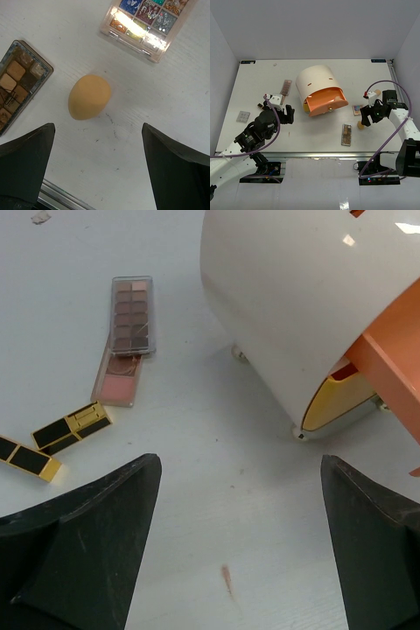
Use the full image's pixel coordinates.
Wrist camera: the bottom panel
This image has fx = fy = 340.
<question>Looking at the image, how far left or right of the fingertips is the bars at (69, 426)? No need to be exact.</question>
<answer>left: 0.19 metres</answer>
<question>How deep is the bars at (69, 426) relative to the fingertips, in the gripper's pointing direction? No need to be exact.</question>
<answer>0.14 metres</answer>
